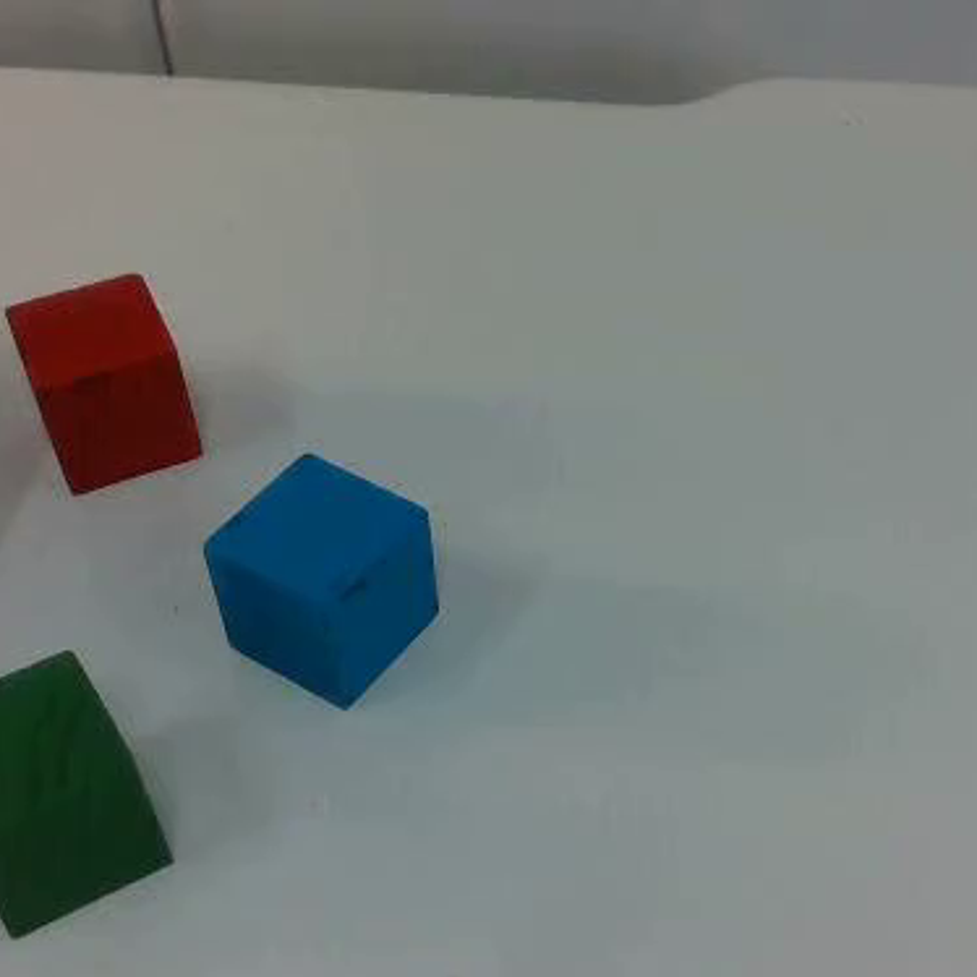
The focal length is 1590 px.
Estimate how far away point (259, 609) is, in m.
0.490
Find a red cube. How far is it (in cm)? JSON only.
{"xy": [103, 385], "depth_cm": 54.1}
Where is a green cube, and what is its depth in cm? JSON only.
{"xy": [40, 792], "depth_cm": 42.4}
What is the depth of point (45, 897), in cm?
44.5
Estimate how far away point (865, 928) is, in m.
0.444
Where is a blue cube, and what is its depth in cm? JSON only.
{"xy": [327, 578], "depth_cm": 47.1}
